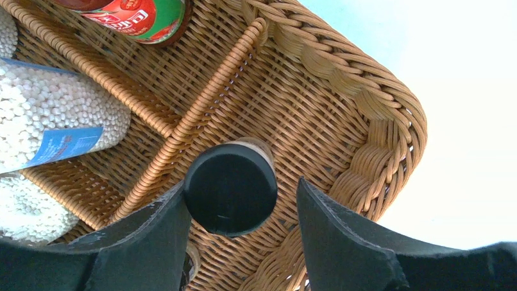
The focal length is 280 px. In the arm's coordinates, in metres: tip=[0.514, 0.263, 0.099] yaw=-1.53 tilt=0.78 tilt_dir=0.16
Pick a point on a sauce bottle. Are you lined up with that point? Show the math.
Sauce bottle: at (151, 20)
Spot straight below the gripper: (244, 185)
Error right in the image ≈ -0.059 m
Error up in the image ≈ 0.094 m
Image right, in the arm's axes = (cos(yaw), sin(yaw)) = (cos(-1.53), sin(-1.53)) = (0.041, -0.999)
Image up, in the arm's axes = (-sin(yaw), cos(yaw)) = (0.999, 0.041)
Move = error right · image right + error up · image up = -0.059 · (0.041, -0.999) + 0.094 · (0.999, 0.041) = (0.091, 0.063) m
New position = tip + move = (0.514, 0.263) + (0.091, 0.063) = (0.605, 0.326) m
Length of the move = √(0.091² + 0.063²) = 0.111 m
Lined up (within 0.02 m)? 0.111 ≥ 0.02, so no
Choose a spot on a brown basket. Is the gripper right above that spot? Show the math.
Brown basket: at (262, 76)
Spot straight below the gripper: (244, 185)
Error right in the image ≈ 0.006 m
Error up in the image ≈ 0.069 m
Image right, in the arm's axes = (cos(yaw), sin(yaw)) = (cos(-1.53), sin(-1.53)) = (0.041, -0.999)
Image up, in the arm's axes = (-sin(yaw), cos(yaw)) = (0.999, 0.041)
Move = error right · image right + error up · image up = 0.006 · (0.041, -0.999) + 0.069 · (0.999, 0.041) = (0.069, -0.003) m
New position = tip + move = (0.514, 0.263) + (0.069, -0.003) = (0.583, 0.260) m
Length of the move = √(0.069² + (-0.003)²) = 0.069 m
Lined up (within 0.02 m)? 0.069 ≥ 0.02, so no
